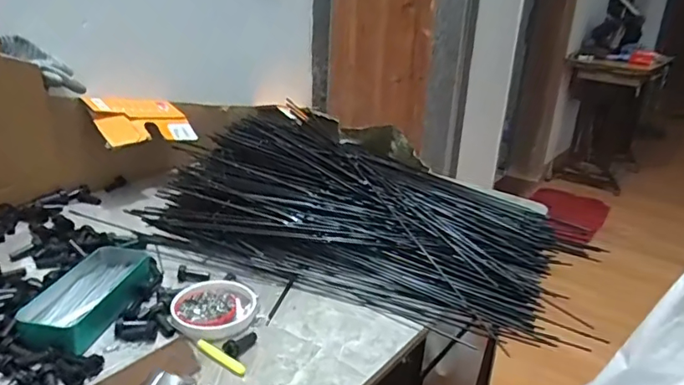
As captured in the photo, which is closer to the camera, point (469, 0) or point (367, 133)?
point (367, 133)

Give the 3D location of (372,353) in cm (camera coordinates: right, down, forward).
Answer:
(3.2, 16.6, 53.9)

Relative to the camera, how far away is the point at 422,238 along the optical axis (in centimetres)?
69.0

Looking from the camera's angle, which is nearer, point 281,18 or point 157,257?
point 157,257

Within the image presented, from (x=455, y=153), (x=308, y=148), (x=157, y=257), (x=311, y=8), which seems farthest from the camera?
(x=455, y=153)

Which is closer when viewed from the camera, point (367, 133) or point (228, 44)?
point (367, 133)

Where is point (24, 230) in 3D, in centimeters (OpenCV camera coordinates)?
(-45.6, 5.5, 75.1)

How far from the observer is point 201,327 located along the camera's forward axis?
541 mm

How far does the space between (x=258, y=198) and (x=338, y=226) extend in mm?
132

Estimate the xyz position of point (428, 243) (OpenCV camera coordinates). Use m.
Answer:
(0.113, 0.067, 0.684)

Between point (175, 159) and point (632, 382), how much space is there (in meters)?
1.13

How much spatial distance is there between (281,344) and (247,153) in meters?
0.40

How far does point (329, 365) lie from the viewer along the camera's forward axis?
51.7 cm

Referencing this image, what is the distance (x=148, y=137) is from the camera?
844 millimetres

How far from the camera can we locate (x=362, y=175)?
788 mm

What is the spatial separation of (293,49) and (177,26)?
1.488 feet

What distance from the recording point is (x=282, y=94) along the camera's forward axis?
1.48 metres

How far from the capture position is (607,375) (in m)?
1.23

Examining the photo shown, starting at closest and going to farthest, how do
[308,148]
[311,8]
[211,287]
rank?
[211,287]
[308,148]
[311,8]

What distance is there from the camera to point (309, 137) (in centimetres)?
87.5

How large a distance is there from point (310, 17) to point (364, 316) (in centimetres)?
87.0

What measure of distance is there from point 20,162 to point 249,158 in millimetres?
353

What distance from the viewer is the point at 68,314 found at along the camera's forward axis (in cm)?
56.4
